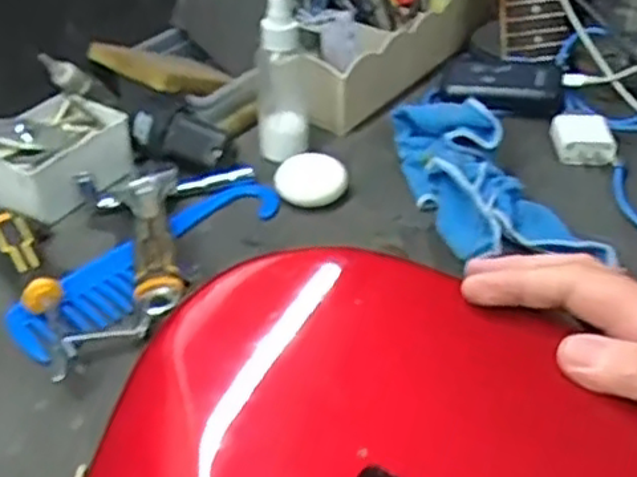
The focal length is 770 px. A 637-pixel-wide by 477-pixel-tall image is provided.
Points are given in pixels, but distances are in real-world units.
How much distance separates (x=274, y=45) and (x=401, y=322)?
1.022 ft

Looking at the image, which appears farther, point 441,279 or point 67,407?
point 67,407

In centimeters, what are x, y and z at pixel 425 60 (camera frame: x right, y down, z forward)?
(10.5, -17.5, 76.2)

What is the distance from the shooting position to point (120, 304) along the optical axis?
1.716 ft

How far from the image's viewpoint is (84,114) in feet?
2.092

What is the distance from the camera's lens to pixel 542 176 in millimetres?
623

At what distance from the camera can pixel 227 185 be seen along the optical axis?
0.626 m

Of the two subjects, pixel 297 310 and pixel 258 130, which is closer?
pixel 297 310

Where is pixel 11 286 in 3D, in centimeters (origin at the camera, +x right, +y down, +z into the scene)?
(-21.1, 3.3, 53.0)

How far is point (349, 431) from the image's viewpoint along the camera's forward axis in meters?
0.337

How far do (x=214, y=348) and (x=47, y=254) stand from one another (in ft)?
0.870

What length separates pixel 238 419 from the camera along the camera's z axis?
338mm

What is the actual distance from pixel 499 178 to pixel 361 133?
138 mm

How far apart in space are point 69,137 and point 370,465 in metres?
0.404

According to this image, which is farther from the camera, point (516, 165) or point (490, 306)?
point (516, 165)

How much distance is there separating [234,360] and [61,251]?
0.277m

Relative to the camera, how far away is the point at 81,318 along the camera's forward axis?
1.693ft

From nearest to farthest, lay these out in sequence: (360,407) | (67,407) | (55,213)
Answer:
1. (360,407)
2. (67,407)
3. (55,213)

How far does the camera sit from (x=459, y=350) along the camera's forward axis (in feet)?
1.193

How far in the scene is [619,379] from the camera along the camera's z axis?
330mm

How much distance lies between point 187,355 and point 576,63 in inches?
21.08

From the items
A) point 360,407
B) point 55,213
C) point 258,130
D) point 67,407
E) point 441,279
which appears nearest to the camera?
point 360,407

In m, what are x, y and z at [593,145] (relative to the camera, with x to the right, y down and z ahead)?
(0.227, -0.077, 0.637)
